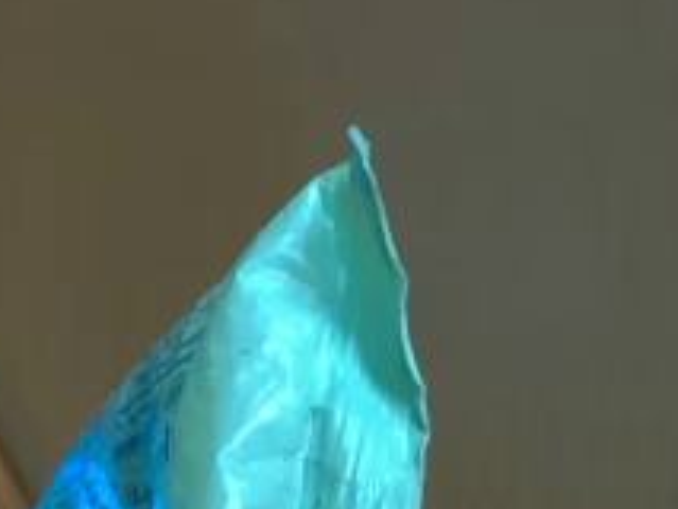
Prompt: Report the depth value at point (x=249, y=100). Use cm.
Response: Point (x=249, y=100) sits about 26 cm away.

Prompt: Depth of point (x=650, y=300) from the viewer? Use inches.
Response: Close to 9 in.

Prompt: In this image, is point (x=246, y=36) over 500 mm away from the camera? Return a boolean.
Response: False

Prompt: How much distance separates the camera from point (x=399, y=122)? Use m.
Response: About 0.24 m from the camera.

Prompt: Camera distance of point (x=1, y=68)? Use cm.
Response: Looks like 29 cm.

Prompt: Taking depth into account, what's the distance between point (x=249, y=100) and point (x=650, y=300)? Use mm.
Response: About 105 mm.

